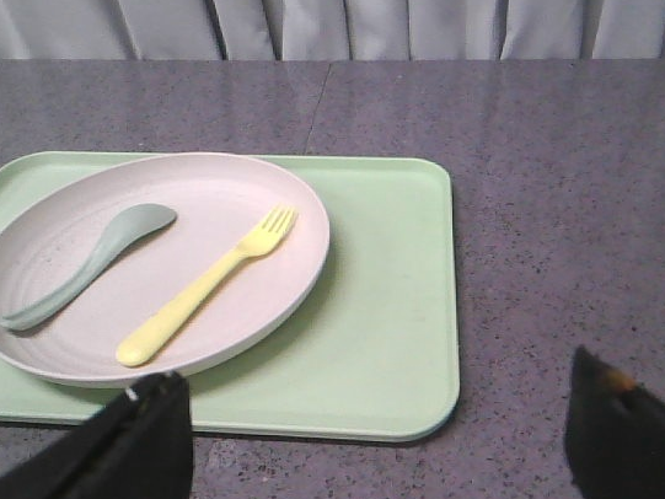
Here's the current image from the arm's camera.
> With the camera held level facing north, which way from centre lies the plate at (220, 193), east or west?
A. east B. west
B.
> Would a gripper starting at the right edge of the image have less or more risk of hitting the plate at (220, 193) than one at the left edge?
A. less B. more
A.
